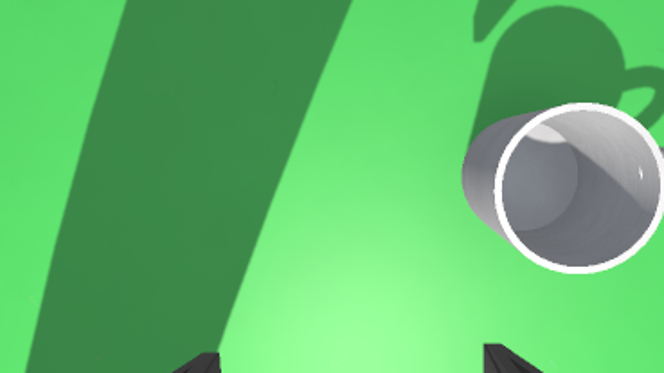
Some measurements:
Q: Compute the up-down displacement of the mug near column 573, row 184 from the gripper's pointing axis in the gripper's own frame.
A: Up: 23 mm.
Q: How deep is the mug near column 573, row 184 relative to the fingertips, in the gripper's pointing direction?
A: 206 mm.
Q: Tell me the horizontal and vertical moves to align the end effector with the spot at column 601, row 242.
A: Right: 111 mm and up: 5 mm.
Q: Is the mug near column 573, row 184 located at the right of the gripper, in this picture? Reply YES or NO.
A: YES.
Q: find the forward offset of the spot at column 601, row 242 from the fingertips along the gripper's axis
A: 127 mm.
